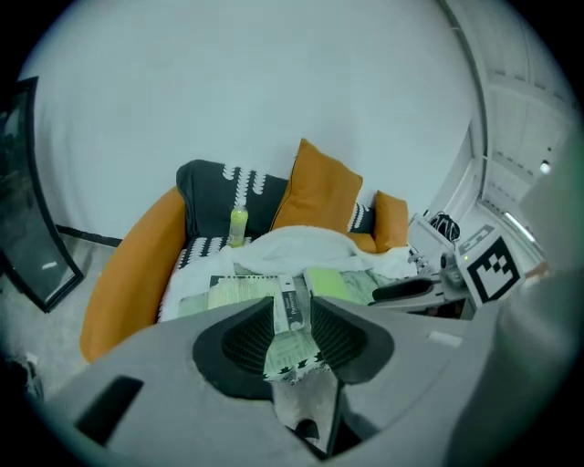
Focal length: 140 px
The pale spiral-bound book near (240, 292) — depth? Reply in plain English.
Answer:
In this image, the depth of the pale spiral-bound book near (240, 292) is roughly 34.2 cm.
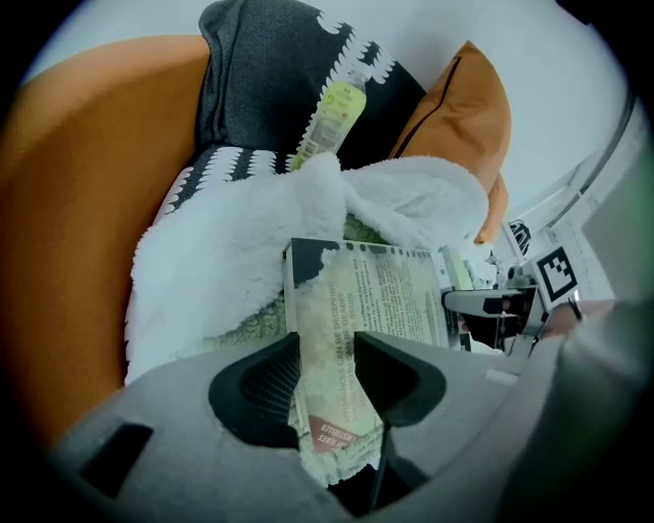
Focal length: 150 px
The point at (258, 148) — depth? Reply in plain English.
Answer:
In this image, the depth of the point at (258, 148) is roughly 25.6 cm.
